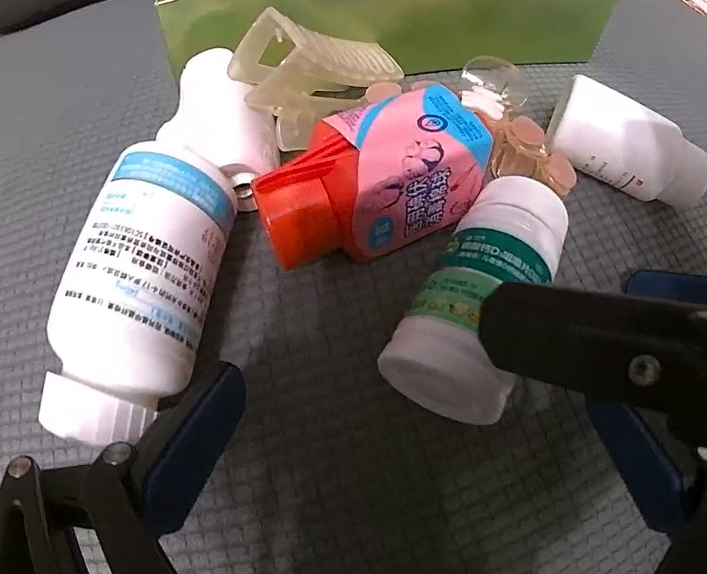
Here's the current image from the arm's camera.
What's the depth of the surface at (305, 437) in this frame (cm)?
12.2

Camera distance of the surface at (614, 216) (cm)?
16.2

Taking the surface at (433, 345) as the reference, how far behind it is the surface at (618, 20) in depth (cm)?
16.6

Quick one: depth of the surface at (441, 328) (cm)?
10.3

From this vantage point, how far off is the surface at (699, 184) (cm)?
13.6

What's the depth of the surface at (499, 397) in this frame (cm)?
10.3

